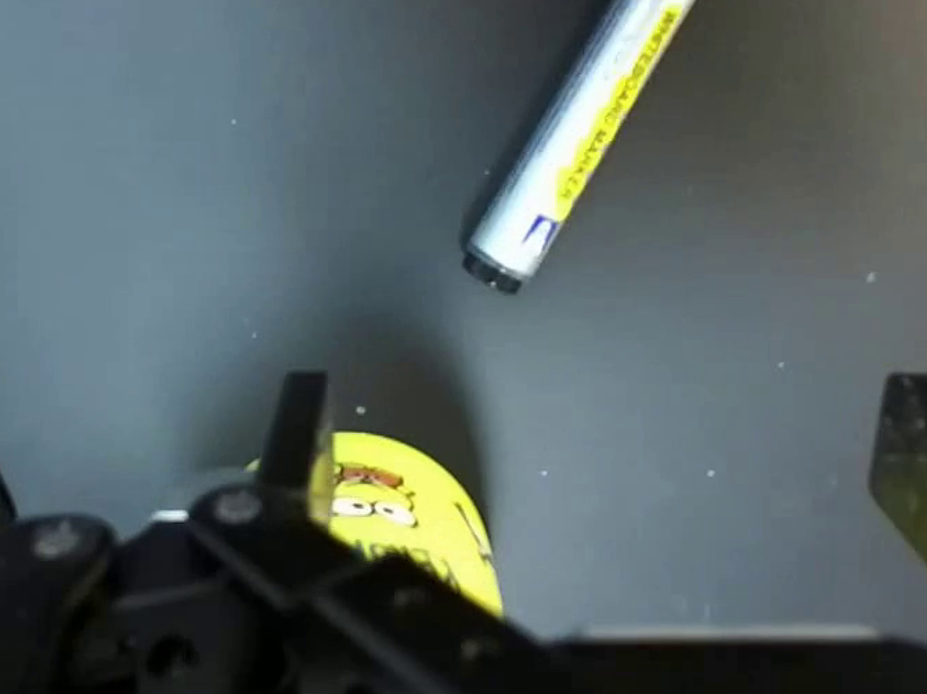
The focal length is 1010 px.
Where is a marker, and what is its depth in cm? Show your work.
Location: (624, 50)
Opposite edges: (592, 36), (652, 71)
Apparent span = √((652 − 592)² + (71 − 36)²) = 69 px
Actual span ≈ 1.7 cm
Distance from the camera = focal length × actual span ÷ apparent span = 1010 × 1.7 ÷ 69 = 24.9 cm
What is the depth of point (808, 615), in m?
0.30
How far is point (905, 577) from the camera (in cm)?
29.8
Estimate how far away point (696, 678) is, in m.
0.09
